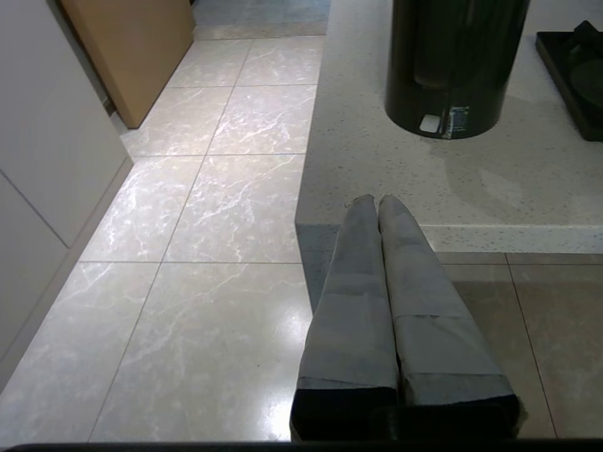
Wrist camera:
**Can you measure point [589, 154] to point [29, 312], in inches?**
Just about 60.0 inches.

**Quick one: depth of point [29, 312], in inches?**
Roughly 53.0 inches from the viewpoint.

**Which one is closer to the lens, point [589, 154] or point [42, 111], in this image?**
point [589, 154]

**Need the closer of point [541, 169] and point [292, 316] to the camera.**
Pretty sure it's point [541, 169].

